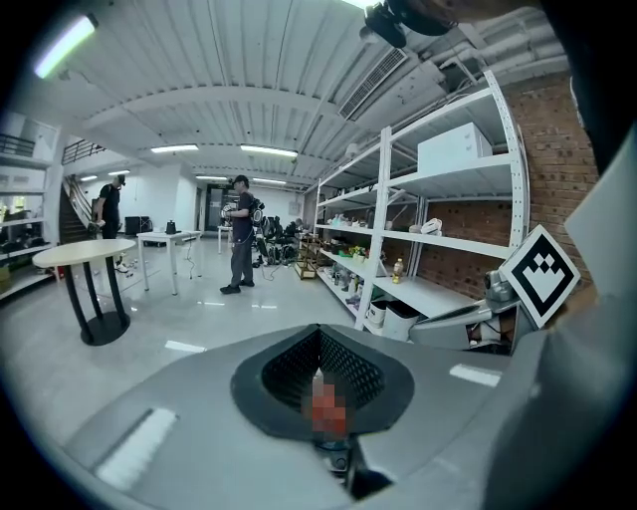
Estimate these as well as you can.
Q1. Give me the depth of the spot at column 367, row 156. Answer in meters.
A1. 1.50 meters.

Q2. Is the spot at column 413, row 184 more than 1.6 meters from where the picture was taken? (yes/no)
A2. No.

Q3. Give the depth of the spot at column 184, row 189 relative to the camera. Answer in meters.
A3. 3.86 meters.

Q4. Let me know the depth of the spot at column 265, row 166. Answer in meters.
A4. 4.60 meters.

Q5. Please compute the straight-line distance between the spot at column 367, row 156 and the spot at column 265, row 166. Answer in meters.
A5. 4.32 meters.

